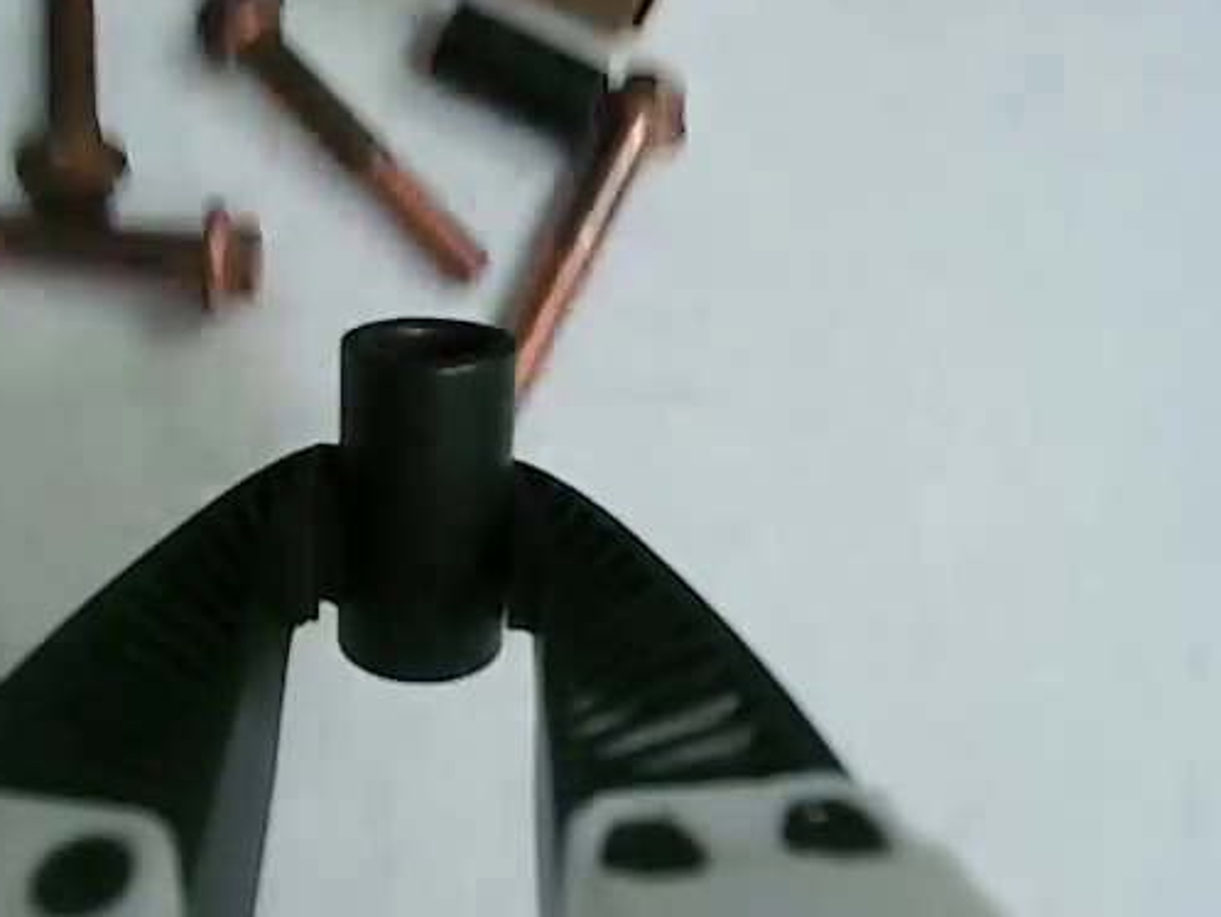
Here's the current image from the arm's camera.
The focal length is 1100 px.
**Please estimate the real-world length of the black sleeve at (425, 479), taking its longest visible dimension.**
Around 4.3cm, longest side.

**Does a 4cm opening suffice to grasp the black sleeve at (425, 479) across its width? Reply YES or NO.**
YES

